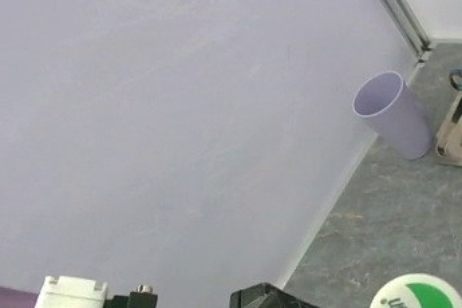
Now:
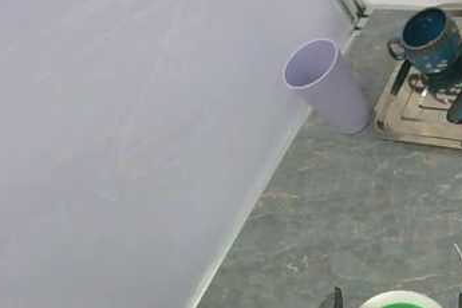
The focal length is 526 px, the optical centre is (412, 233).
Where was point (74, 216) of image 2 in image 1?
[165, 229]
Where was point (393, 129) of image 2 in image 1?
[452, 154]
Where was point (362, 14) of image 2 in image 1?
[426, 47]
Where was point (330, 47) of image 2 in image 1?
[396, 79]
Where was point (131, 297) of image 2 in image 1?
[210, 305]
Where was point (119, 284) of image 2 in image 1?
[200, 293]
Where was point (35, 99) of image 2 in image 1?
[140, 127]
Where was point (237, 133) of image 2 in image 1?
[309, 157]
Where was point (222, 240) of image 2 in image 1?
[292, 256]
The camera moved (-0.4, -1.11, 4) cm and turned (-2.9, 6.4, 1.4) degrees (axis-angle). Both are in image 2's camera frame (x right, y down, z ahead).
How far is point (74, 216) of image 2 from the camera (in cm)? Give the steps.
Match in image 1: (165, 229)
Lens distortion: too large to triangulate
Estimated depth ≈ 67.2 cm
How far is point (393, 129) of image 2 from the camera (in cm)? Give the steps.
Match in image 1: (452, 154)
Lens distortion: small
Without the rotation = (452, 154) rotated by (2.9, -6.4, -1.4) degrees = (391, 126)
Shift in y = 126 − 129 = -3 px, too small to triangulate
Estimated depth ≈ 77.3 cm
